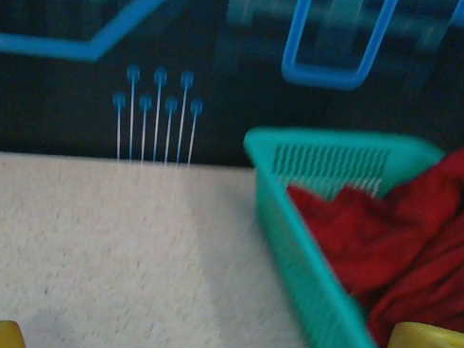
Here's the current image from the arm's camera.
For the cloth at (x=416, y=252) versus the basket at (x=323, y=161) in the camera frame, the vertical direction is down.
In the frame, the cloth at (x=416, y=252) relative to the basket at (x=323, y=161) is on the right.
